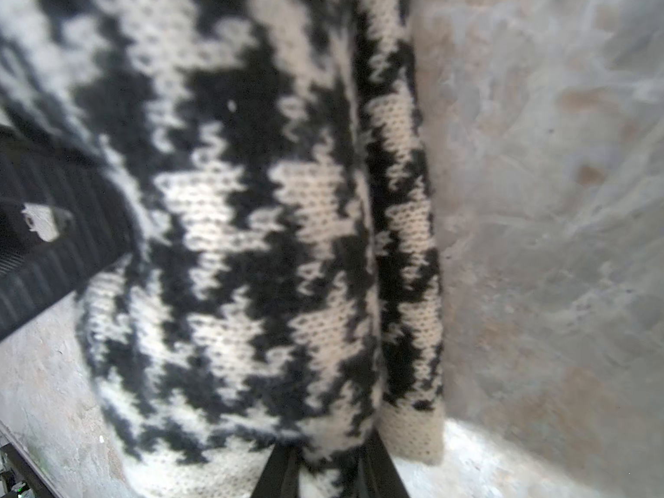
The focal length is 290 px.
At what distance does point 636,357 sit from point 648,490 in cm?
3.6

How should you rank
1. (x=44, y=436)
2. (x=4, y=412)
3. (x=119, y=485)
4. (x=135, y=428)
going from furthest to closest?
1. (x=4, y=412)
2. (x=44, y=436)
3. (x=119, y=485)
4. (x=135, y=428)

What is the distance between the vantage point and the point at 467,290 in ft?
0.31

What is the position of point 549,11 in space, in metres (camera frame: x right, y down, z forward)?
(0.056, -0.056, 0.078)

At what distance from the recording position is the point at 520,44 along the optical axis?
0.08 m

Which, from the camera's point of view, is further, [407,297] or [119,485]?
[119,485]

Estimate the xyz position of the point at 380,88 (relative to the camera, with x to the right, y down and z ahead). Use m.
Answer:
(0.014, -0.043, 0.087)

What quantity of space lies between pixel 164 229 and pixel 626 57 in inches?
4.33

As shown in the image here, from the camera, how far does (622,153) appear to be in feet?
0.24

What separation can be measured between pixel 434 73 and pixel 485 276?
60 millimetres

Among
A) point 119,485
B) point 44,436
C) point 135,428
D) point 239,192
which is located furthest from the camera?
point 44,436

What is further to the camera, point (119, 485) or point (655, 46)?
point (119, 485)

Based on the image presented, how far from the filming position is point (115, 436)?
7.8 centimetres

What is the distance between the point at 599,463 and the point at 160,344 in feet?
0.41

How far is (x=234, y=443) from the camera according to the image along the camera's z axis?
0.237 feet

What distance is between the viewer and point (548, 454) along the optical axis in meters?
0.09

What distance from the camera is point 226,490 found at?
0.08m

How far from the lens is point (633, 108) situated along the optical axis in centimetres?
7.2

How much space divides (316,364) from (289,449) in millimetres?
28

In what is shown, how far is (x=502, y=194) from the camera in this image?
0.09 meters

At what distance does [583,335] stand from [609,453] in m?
0.03

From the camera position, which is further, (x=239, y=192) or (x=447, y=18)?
(x=447, y=18)

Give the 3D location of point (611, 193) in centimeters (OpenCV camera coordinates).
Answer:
(7.1, -1.3, 7.6)
